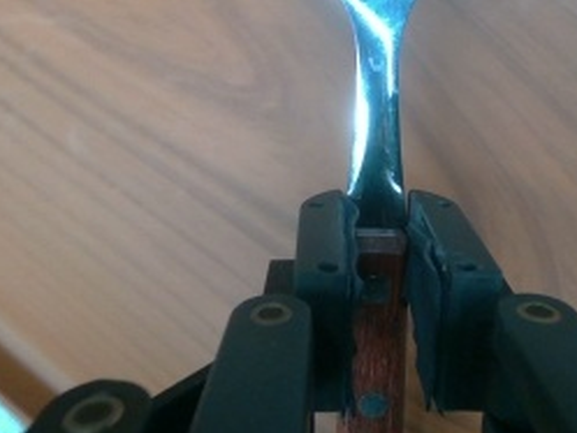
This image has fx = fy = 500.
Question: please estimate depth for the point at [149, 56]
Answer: Somewhere near 0.139 meters.

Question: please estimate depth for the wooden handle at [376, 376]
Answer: Somewhere near 0.095 meters.

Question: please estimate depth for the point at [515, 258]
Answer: Somewhere near 0.126 meters.

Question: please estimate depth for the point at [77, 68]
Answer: Somewhere near 0.145 meters.

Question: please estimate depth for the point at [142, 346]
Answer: Somewhere near 0.156 meters.

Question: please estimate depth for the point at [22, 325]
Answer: Somewhere near 0.164 meters.

